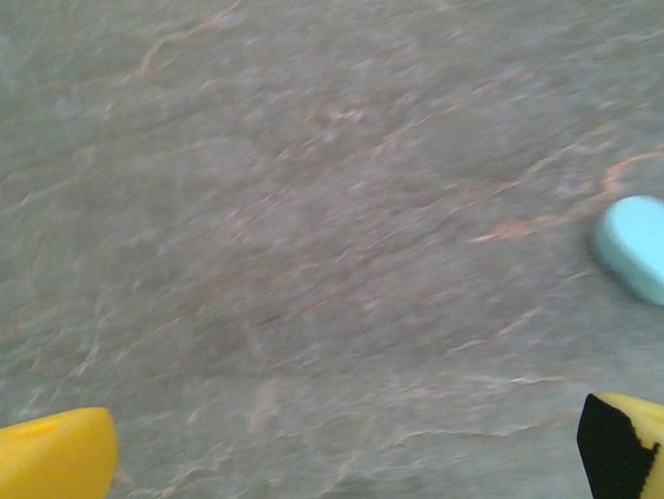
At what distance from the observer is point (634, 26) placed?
1.137 ft

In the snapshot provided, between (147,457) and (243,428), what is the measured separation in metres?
0.044

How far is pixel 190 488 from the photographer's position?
202 mm

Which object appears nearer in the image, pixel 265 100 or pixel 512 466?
pixel 512 466

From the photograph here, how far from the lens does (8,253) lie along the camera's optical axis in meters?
0.262

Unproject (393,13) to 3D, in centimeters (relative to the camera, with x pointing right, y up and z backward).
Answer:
(4.8, 18.5, -36.0)

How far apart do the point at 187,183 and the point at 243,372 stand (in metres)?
0.124

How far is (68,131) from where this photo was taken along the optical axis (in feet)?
1.007

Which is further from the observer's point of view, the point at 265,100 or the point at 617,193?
the point at 265,100

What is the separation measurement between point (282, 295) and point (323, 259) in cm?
3.0

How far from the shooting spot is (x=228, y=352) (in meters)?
0.231

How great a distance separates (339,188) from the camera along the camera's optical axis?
27.8cm

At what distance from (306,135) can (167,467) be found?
203 millimetres

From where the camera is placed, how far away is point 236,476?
0.204 m

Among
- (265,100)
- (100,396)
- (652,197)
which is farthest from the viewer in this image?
(265,100)

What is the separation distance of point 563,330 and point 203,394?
18.2 cm

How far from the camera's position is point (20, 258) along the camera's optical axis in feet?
0.855

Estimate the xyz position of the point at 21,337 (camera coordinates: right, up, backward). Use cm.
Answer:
(-16.0, -4.5, -23.8)

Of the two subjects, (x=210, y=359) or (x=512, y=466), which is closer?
(x=512, y=466)

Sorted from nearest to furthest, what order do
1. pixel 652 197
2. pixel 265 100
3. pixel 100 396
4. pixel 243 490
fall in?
pixel 243 490, pixel 100 396, pixel 652 197, pixel 265 100

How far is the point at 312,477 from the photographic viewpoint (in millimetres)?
203

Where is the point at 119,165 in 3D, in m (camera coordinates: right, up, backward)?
(-0.134, 0.053, -0.292)

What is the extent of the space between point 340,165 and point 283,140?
1.64 inches
